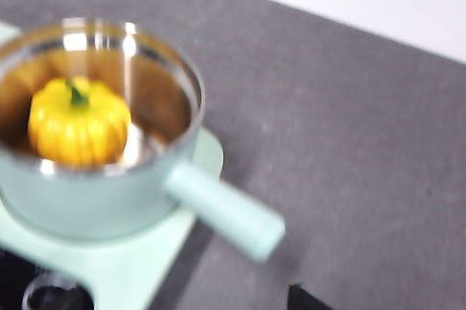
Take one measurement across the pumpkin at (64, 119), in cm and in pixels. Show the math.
True span ≈ 7.7 cm
Endpoints: (29, 112), (129, 132)
Span in pixels = √((129 − 29)² + (132 − 112)²) = 102 px
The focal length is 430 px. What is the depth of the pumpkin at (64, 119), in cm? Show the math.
Distance = focal length × true span ÷ span in pixels = 430 × 7.7 ÷ 102 = 32.5 cm
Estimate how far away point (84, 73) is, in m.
0.354
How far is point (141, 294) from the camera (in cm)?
29.8
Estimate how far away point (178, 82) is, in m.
0.322
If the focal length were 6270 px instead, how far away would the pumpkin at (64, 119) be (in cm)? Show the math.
Distance = focal length × true span ÷ span in pixels = 6270 × 7.7 ÷ 102 = 473.3 cm
